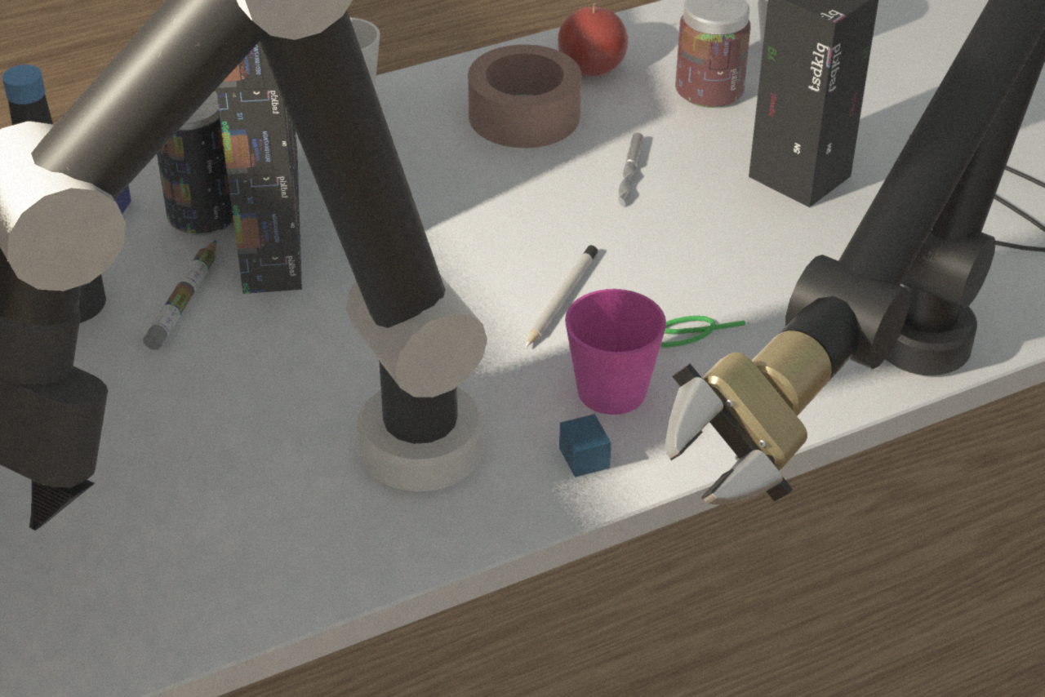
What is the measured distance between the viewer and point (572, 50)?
1.76m

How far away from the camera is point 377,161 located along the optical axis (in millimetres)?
1153

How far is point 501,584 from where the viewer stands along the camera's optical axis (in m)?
1.32

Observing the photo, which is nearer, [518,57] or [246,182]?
[246,182]

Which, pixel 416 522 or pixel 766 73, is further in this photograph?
pixel 766 73

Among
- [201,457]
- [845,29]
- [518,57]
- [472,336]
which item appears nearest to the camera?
[472,336]

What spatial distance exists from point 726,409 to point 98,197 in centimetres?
41.9

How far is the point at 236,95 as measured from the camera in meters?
1.40

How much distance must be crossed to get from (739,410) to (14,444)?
0.47 meters

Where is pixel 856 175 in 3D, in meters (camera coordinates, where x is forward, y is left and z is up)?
(1.666, -0.316, 0.163)

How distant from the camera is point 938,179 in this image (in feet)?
4.16

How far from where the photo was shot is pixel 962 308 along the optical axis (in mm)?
1466

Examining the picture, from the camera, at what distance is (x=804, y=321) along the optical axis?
1.21 m

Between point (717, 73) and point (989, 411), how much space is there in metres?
0.80

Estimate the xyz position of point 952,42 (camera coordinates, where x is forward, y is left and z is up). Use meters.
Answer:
(1.845, -0.450, 0.320)

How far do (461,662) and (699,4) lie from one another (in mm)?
780

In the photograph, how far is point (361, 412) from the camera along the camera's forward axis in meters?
1.37
